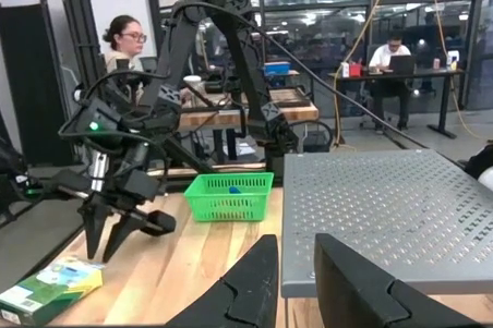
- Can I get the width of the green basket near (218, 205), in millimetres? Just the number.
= 143
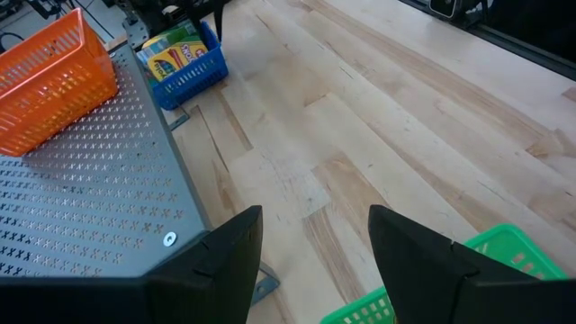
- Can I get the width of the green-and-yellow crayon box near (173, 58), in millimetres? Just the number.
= 39
